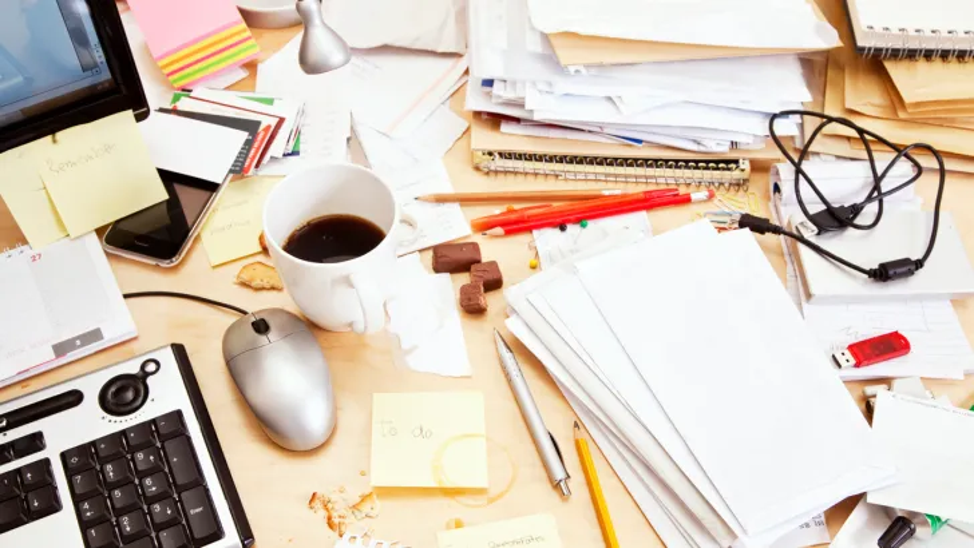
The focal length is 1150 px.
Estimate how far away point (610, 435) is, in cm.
74.2
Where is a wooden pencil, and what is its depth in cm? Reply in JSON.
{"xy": [518, 197], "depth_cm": 86.2}
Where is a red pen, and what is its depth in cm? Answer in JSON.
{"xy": [598, 214], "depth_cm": 84.7}
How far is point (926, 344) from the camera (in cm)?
78.8
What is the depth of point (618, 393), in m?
0.734
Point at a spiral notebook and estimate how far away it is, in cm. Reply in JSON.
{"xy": [605, 159], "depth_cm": 88.2}
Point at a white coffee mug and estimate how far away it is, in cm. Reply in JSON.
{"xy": [344, 278], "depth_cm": 71.3}
